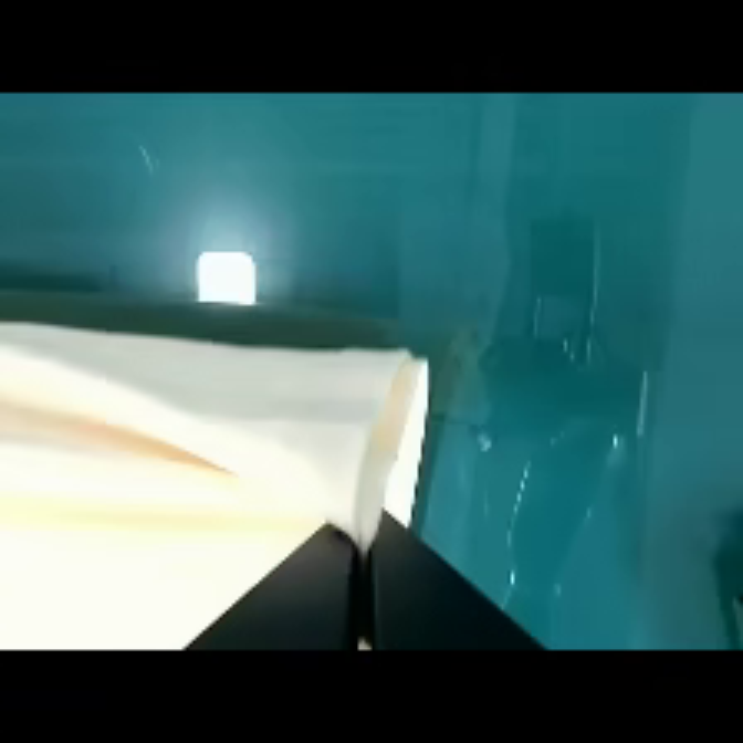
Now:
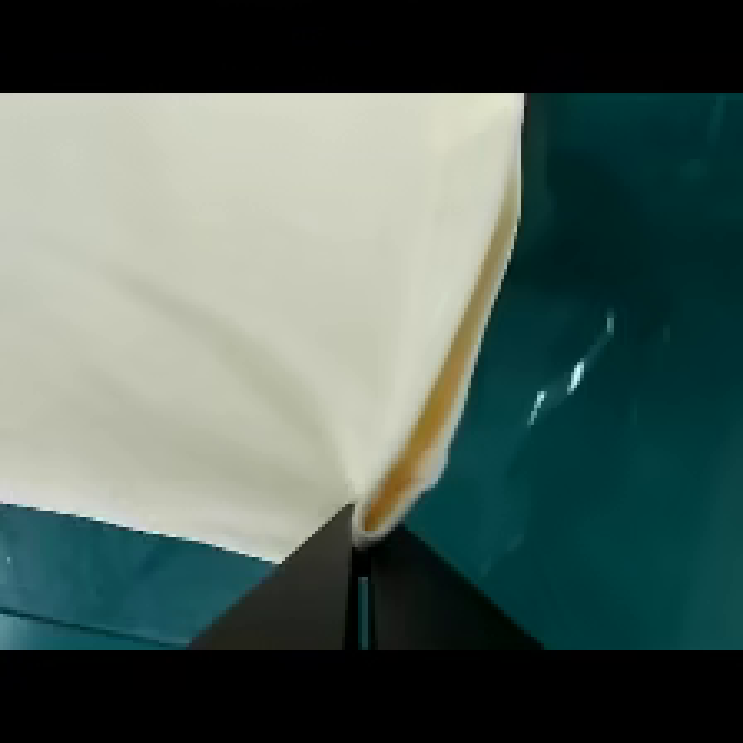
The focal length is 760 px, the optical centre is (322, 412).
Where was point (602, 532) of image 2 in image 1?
out of view
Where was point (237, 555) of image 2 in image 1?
out of view
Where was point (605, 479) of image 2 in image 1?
out of view
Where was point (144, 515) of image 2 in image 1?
out of view
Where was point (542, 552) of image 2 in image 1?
out of view
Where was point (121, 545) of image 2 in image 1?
out of view
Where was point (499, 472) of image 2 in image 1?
out of view
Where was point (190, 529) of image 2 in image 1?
out of view
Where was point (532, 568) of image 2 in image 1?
out of view
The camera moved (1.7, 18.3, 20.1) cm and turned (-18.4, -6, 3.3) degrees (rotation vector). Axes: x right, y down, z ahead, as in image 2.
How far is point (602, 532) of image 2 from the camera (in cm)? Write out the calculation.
In image 1: out of view, so can't triangulate
Depth ≈ 24.1 cm
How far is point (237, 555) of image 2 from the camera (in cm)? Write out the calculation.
In image 1: out of view, so can't triangulate
Depth ≈ 29.0 cm
